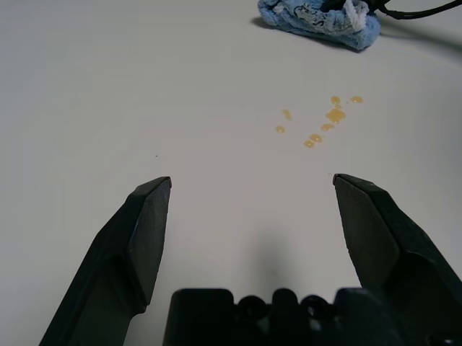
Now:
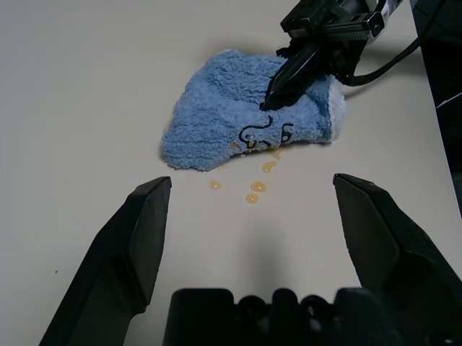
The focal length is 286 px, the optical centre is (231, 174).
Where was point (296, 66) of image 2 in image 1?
moved
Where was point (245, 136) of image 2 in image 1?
moved
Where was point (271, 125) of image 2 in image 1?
moved
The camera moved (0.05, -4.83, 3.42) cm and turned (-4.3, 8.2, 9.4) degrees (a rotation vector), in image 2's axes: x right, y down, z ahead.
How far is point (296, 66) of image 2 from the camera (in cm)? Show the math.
Match in image 1: it moved, so can't triangulate
Estimated depth ≈ 24.0 cm
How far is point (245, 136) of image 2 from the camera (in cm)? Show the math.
Match in image 1: it moved, so can't triangulate
Estimated depth ≈ 22.9 cm
